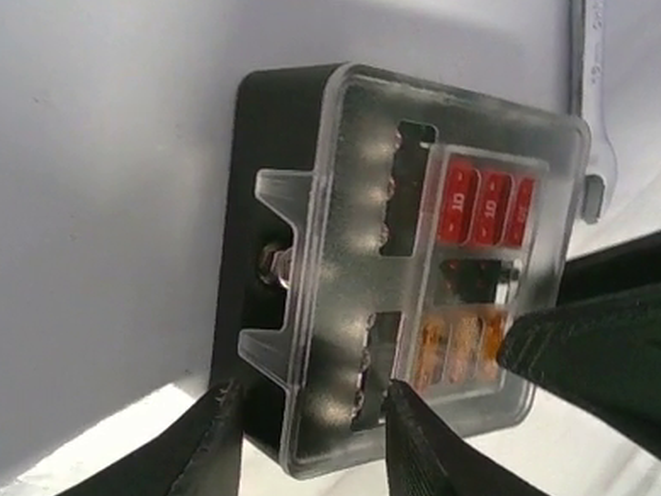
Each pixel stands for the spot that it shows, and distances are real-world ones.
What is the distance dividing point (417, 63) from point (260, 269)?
0.264 ft

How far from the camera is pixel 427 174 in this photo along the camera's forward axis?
144mm

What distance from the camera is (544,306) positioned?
18.1 centimetres

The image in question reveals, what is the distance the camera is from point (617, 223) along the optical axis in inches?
10.61

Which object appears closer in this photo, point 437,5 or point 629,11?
point 437,5

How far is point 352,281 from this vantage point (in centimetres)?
13.6

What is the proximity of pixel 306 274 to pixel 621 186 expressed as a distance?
0.182 m

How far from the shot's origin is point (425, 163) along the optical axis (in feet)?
0.468

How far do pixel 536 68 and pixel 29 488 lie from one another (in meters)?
0.188

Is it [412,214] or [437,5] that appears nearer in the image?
[412,214]

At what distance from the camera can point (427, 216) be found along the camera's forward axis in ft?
0.479

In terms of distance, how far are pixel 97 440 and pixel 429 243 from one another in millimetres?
86

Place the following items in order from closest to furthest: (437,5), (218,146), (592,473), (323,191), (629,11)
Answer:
(323,191)
(218,146)
(437,5)
(629,11)
(592,473)

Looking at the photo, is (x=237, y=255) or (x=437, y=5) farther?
(x=437, y=5)

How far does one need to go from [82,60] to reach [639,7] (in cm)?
20.5

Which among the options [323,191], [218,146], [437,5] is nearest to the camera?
[323,191]

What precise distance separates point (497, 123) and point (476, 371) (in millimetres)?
60

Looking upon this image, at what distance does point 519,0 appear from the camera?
20.7cm

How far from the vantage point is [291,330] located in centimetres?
13.3

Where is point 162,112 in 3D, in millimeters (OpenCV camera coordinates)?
(-36, -28, 143)

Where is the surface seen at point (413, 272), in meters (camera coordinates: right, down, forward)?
(0.018, 0.006, 0.147)

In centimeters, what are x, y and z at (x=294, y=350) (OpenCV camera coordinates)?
(-0.7, 2.1, 13.2)

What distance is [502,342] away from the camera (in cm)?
16.9
